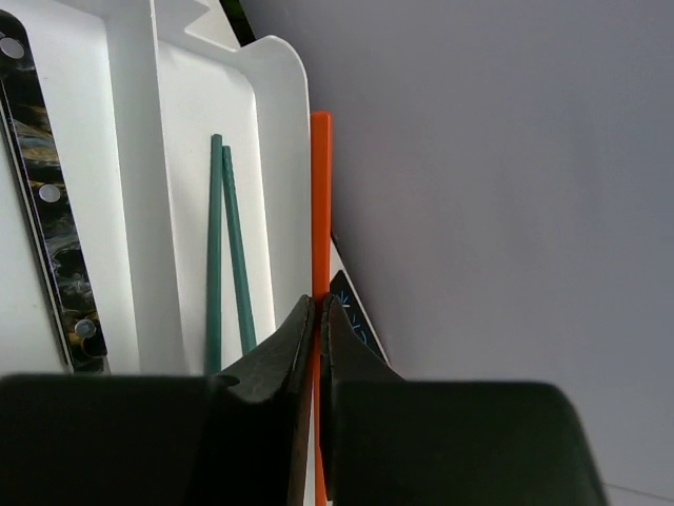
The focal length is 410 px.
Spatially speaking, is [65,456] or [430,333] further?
[430,333]

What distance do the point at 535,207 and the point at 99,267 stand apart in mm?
203

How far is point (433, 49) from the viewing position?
19.7 cm

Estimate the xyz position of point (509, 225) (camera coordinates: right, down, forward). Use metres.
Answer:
(0.095, -0.019, 0.226)

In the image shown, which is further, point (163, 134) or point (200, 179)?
point (200, 179)

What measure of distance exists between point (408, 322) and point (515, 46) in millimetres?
193

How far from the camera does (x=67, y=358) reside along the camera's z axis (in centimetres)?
13.7

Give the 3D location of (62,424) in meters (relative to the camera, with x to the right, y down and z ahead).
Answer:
(-0.021, 0.013, 0.032)

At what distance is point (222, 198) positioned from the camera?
205 millimetres

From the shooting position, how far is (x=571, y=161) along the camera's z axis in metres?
0.191

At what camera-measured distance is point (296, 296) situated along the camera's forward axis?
221 millimetres

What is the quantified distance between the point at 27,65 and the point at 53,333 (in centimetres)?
8.8

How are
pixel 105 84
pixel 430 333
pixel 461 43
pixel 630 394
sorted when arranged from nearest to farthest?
pixel 105 84
pixel 461 43
pixel 630 394
pixel 430 333

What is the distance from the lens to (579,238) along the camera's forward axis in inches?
8.25

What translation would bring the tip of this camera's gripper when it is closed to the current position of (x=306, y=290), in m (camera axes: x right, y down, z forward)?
(-0.010, 0.000, 0.068)

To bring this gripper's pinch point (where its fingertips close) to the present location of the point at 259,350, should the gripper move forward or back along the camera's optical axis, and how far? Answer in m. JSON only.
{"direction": "back", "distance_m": 0.056}

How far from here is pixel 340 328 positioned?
0.108m

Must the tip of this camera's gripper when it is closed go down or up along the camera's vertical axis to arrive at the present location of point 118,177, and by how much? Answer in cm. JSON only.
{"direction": "up", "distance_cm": 4.8}

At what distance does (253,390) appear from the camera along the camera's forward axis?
68 mm

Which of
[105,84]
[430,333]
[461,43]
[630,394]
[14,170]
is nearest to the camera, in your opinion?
[14,170]

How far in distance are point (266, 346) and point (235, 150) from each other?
142mm

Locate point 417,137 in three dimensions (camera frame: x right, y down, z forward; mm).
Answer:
(44, -67, 226)

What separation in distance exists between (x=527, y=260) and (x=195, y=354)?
183mm

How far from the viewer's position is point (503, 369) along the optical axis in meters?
0.283

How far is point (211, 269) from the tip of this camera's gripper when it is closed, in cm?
7.1

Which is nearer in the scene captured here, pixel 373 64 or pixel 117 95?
pixel 117 95

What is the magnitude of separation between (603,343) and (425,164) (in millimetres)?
144
